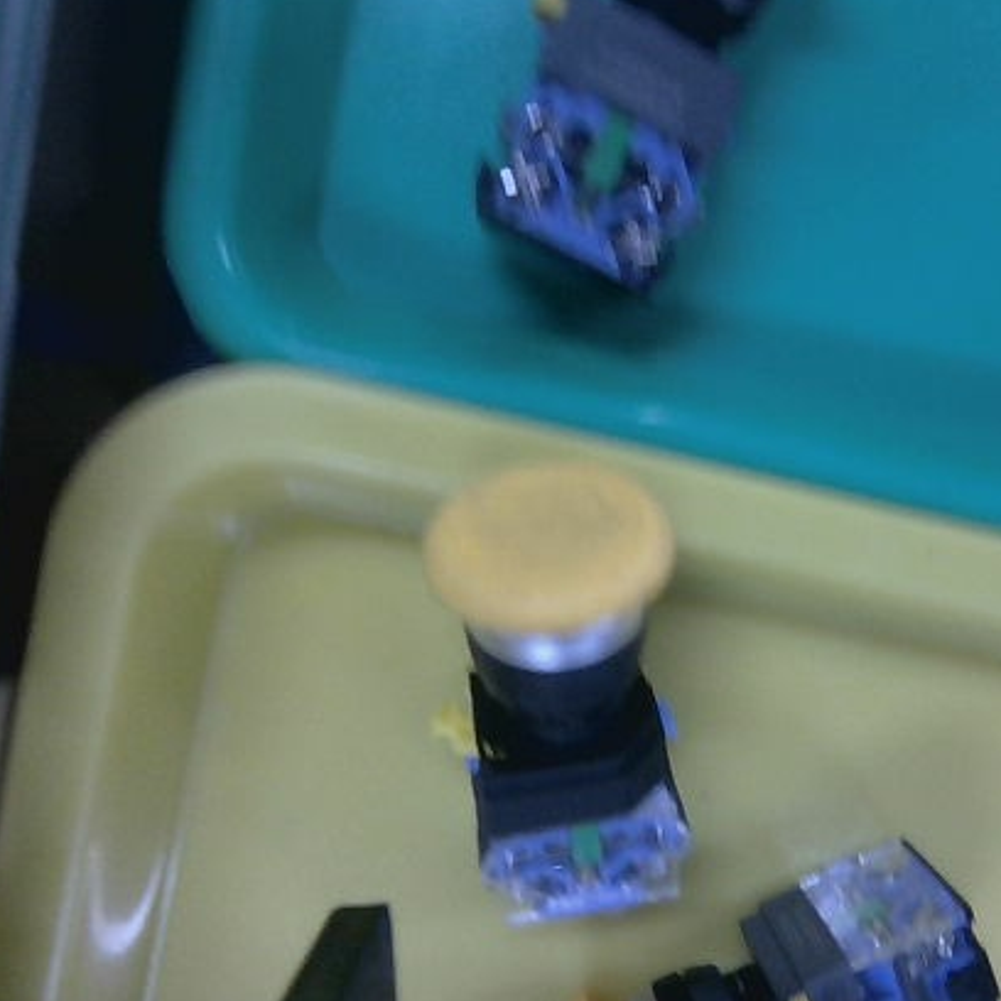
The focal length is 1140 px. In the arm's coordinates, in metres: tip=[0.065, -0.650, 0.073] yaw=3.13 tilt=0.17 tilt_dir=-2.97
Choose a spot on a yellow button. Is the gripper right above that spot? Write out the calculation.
Yellow button: pixel (558, 545)
Going straight down, the gripper lands at: (673, 829)
Error right in the image ≈ -0.021 m
Error up in the image ≈ 0.053 m
Image right, in the arm's axes = (cos(yaw), sin(yaw)) = (cos(3.13), sin(3.13)) = (-1.000, 0.012)
Image up, in the arm's axes = (-sin(yaw), cos(yaw)) = (-0.012, -1.000)
Move = error right × image right + error up × image up = -0.021 × (-1.000, 0.012) + 0.053 × (-0.012, -1.000) = (0.020, -0.053) m
Goal = tip + move = (0.065, -0.650) + (0.020, -0.053) = (0.085, -0.703) m
Length of the move = √(0.020² + (-0.053)²) = 0.057 m
Lined up (within 0.02 m)? 0.057 ≥ 0.02, so no
